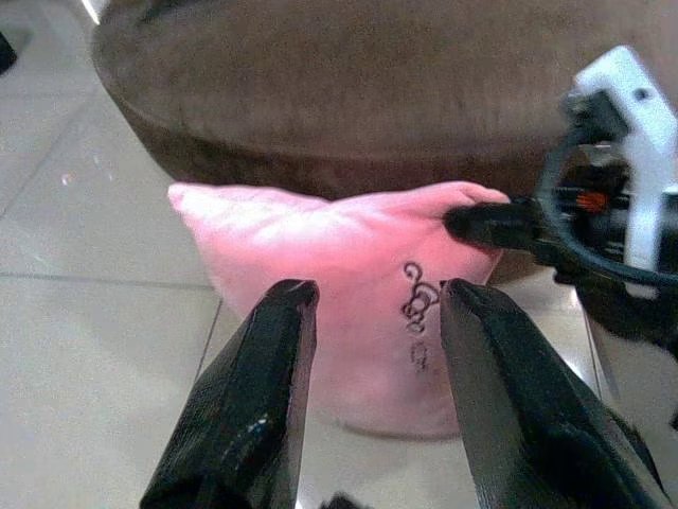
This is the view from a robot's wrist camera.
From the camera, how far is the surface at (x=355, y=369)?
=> 397 mm
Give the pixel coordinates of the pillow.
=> (x=350, y=286)
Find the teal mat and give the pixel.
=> I don't see the teal mat anywhere in the frame.
